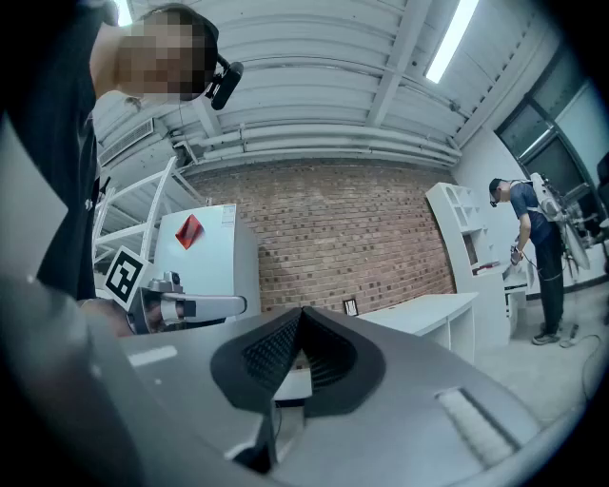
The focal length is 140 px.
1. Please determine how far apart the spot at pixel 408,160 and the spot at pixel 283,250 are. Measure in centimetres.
232.5
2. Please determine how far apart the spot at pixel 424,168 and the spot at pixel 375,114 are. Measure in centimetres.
128.8
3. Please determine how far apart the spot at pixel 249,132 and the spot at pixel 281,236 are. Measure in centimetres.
111.9
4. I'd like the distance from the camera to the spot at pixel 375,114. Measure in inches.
52.1
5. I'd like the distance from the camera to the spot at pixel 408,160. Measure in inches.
71.2
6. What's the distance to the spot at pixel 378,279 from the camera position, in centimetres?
124.1
